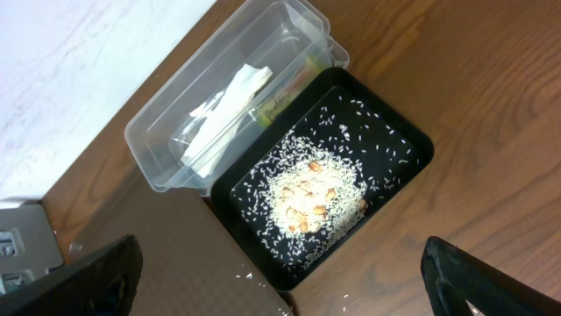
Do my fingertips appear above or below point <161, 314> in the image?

above

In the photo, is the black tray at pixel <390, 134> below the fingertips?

no

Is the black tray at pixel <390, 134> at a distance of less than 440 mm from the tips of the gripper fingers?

yes

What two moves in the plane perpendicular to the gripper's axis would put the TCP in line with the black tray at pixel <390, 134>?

151 mm right and 62 mm down

